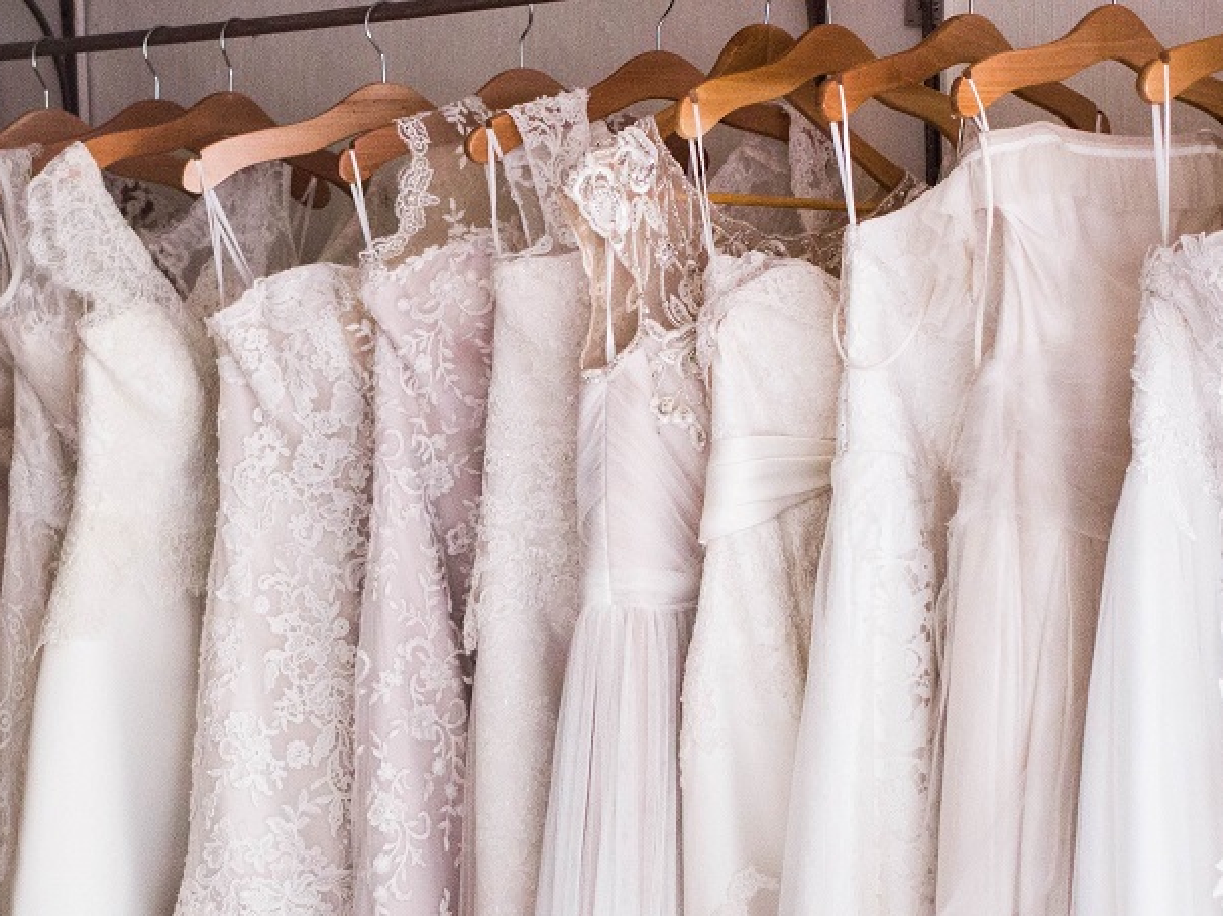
(1) Estimate how far from the lens the wooden hanger at pixel [939, 61] is.
Solution: 3.38 m
